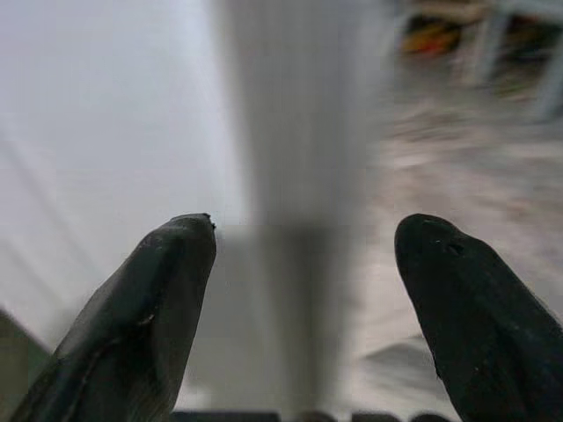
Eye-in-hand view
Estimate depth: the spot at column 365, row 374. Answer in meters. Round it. Around 0.84 meters.
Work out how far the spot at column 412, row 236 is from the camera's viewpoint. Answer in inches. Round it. Around 4 inches.
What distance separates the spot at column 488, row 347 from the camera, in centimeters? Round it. Around 6 centimeters.
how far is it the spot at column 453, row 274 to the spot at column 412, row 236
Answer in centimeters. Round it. Around 2 centimeters.
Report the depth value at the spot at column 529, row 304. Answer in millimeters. Around 62 millimeters.
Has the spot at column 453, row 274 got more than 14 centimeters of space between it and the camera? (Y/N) N.
